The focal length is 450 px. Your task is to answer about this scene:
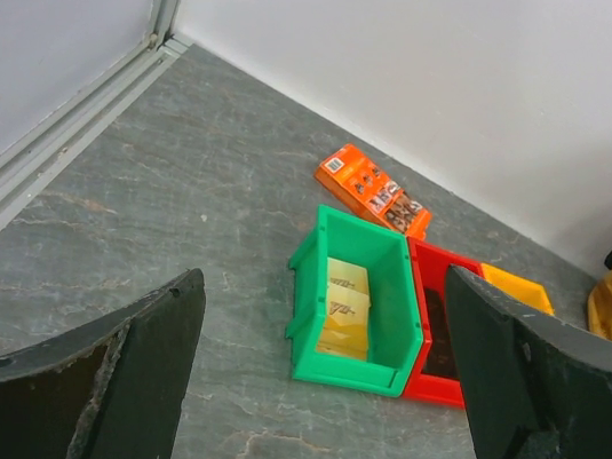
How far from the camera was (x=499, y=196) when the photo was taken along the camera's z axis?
835 mm

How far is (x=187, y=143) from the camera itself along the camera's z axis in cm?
58.0

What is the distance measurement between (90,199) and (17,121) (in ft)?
0.414

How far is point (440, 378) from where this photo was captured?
472mm

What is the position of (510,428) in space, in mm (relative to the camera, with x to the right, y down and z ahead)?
(44, 43, 95)

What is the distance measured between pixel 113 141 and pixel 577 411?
547 mm

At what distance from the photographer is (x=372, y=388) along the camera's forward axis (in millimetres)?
445

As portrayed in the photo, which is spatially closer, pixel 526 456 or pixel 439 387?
pixel 526 456

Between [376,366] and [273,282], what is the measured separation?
0.483ft

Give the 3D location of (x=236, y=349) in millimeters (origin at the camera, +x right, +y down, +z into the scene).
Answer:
(-67, 117, 441)

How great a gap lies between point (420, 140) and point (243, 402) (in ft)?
1.829

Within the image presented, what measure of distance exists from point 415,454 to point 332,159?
400mm

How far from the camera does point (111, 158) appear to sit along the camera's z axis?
513mm

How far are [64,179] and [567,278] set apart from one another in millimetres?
841

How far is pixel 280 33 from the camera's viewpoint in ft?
2.339

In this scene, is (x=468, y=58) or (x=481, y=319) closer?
(x=481, y=319)

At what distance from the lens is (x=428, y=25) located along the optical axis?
0.661 m

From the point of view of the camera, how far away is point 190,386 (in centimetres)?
40.1

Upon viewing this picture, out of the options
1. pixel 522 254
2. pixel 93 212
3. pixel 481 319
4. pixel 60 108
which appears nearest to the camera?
pixel 481 319

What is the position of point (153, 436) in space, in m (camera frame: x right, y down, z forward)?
(-0.036, 0.049, 0.109)

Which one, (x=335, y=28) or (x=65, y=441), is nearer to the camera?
(x=65, y=441)

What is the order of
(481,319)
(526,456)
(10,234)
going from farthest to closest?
1. (10,234)
2. (481,319)
3. (526,456)

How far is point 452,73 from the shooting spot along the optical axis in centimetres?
70.1
